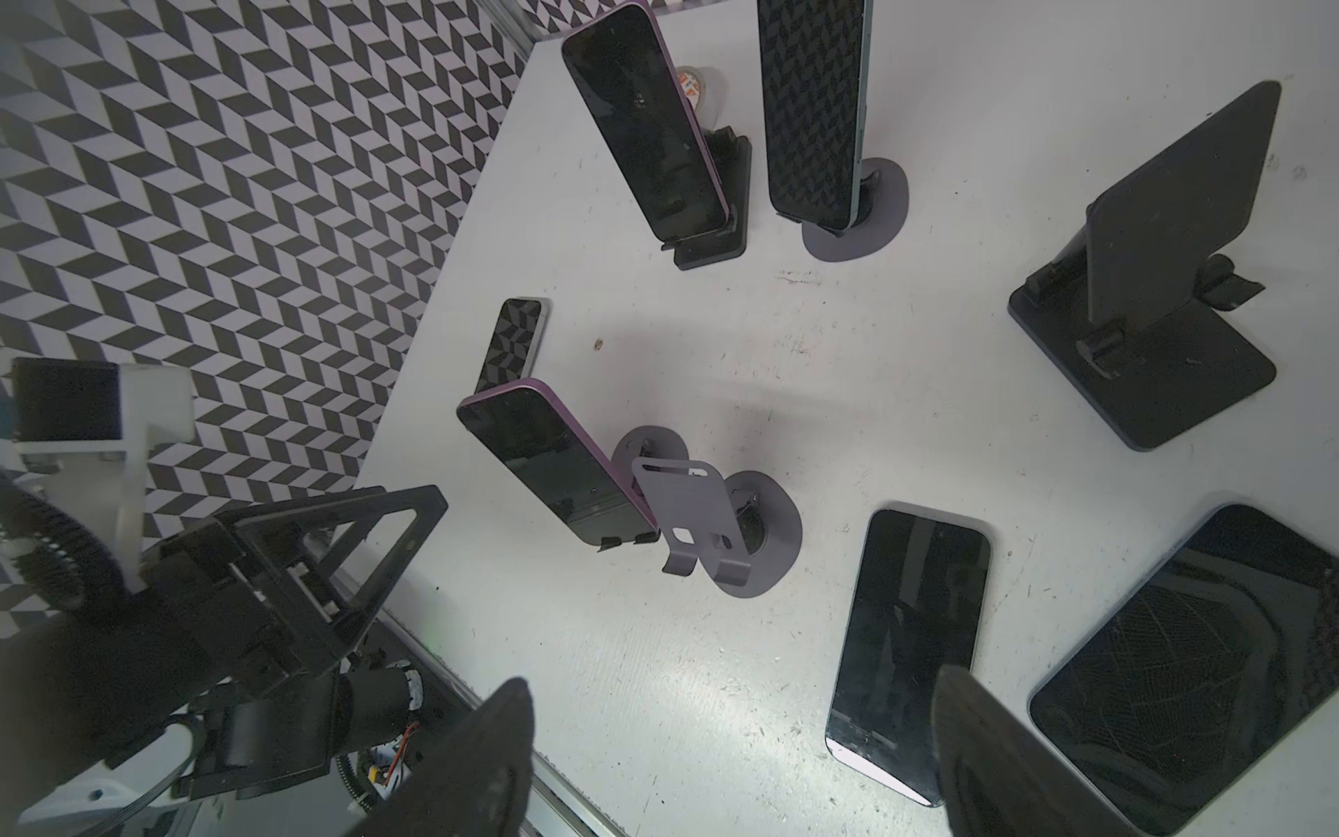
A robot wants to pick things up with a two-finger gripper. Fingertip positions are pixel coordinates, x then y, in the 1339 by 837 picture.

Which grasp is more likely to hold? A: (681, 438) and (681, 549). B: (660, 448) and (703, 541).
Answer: A

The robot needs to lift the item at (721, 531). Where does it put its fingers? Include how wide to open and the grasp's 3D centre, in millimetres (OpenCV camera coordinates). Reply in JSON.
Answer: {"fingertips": [[635, 495], [760, 515]], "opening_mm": 85, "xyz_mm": [-12, 36, 272]}

